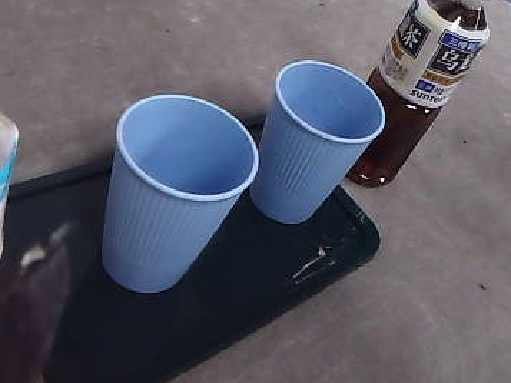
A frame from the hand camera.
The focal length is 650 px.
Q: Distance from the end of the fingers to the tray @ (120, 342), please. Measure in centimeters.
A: 30.8 cm.
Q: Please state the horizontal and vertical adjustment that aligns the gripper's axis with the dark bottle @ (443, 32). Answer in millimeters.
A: Right: 96 mm, down: 49 mm.
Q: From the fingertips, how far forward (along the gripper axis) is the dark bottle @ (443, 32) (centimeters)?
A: 35.2 cm.
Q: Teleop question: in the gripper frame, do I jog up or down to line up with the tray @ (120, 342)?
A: Down.
